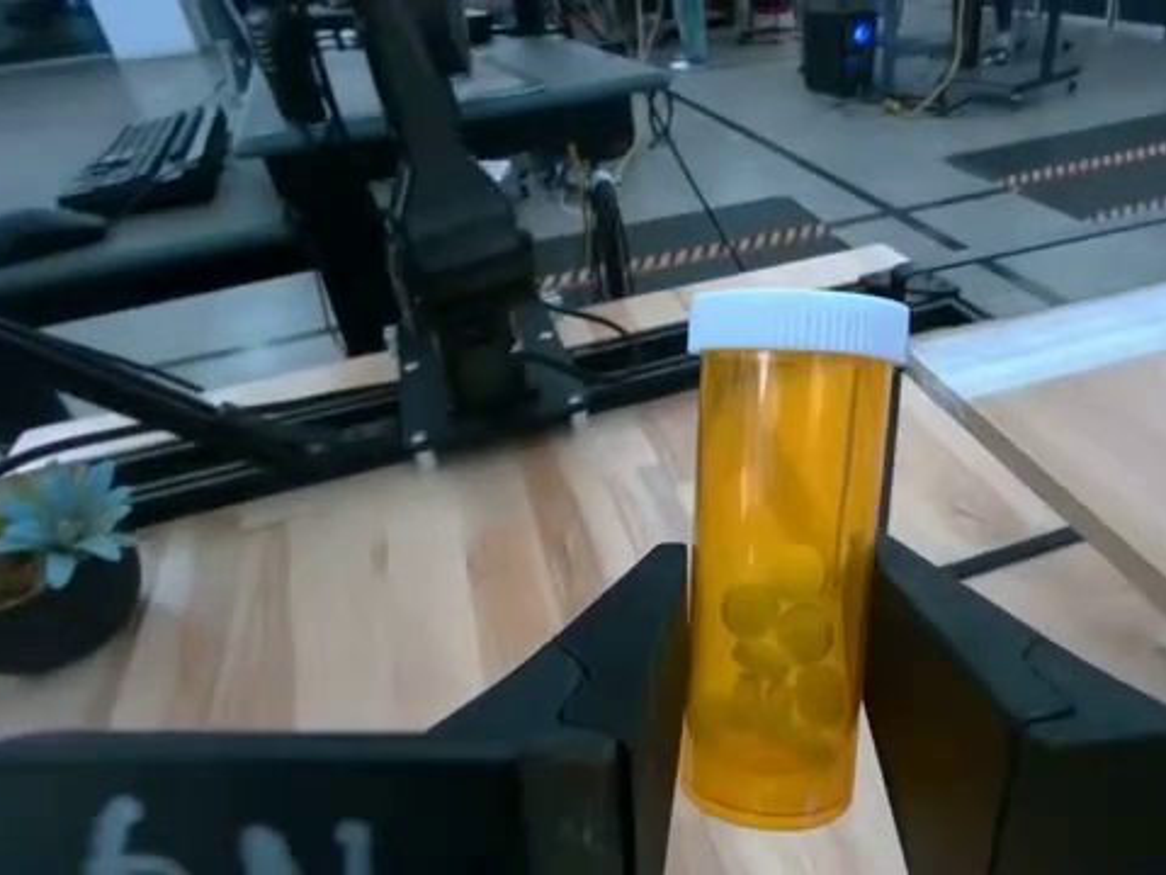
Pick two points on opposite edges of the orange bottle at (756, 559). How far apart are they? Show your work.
Actual size: about 2.2 cm
Edge pixels: (692, 558), (874, 561)
Apparent size = sqrt((874 - 692)^2 + (561 - 558)^2) = 182 px
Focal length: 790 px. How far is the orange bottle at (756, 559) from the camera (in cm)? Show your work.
Depth = focal length * actual size / apparent size = 790 * 2.2 / 182 = 9.5 cm
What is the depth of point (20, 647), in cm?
38.7
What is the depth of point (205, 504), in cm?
51.6
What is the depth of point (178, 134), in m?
1.04
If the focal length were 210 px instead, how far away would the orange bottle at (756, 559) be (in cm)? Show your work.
Depth = focal length * actual size / apparent size = 210 * 2.2 / 182 = 2.5 cm
